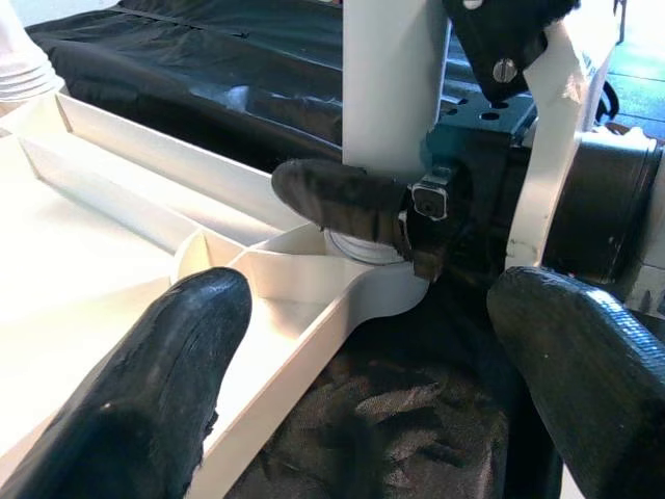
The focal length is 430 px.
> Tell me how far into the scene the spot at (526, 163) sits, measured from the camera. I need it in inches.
4.6 in.
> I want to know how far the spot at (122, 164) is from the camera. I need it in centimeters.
28.8 cm.
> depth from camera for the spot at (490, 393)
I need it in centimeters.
16.1 cm.
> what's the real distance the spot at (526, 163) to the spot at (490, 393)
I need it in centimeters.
9.1 cm.
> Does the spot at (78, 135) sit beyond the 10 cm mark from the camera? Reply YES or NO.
YES.
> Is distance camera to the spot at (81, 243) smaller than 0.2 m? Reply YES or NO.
NO.
